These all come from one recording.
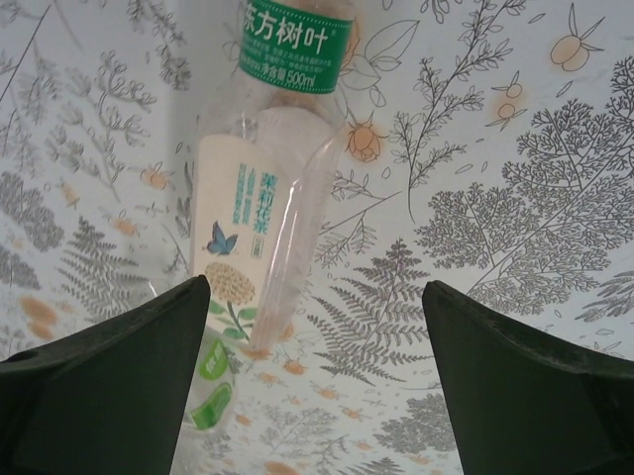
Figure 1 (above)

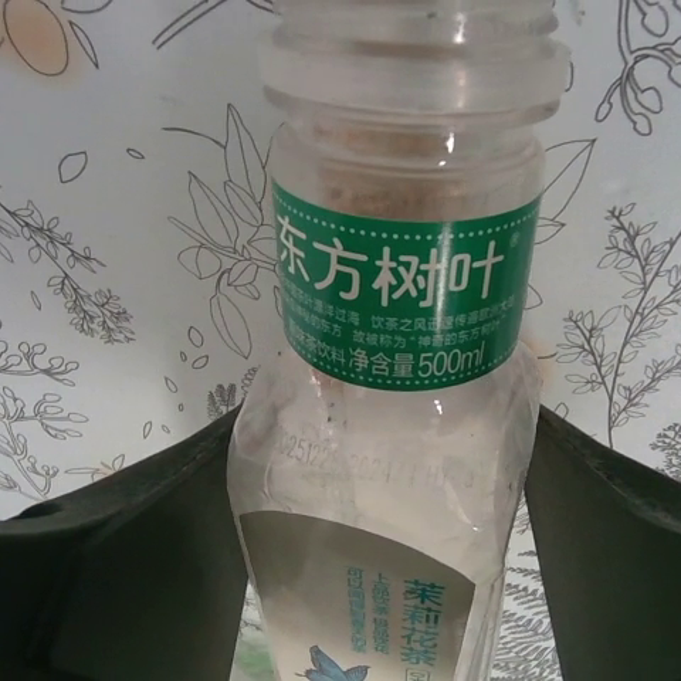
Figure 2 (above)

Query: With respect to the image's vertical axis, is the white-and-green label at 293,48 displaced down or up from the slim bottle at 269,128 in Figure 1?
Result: up
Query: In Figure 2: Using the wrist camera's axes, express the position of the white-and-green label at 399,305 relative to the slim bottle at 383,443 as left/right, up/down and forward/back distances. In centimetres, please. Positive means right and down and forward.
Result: [0.3, -2.2, -1.0]
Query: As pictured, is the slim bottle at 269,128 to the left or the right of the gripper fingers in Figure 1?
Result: left
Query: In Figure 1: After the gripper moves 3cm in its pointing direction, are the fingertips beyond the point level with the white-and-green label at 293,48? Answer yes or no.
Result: no
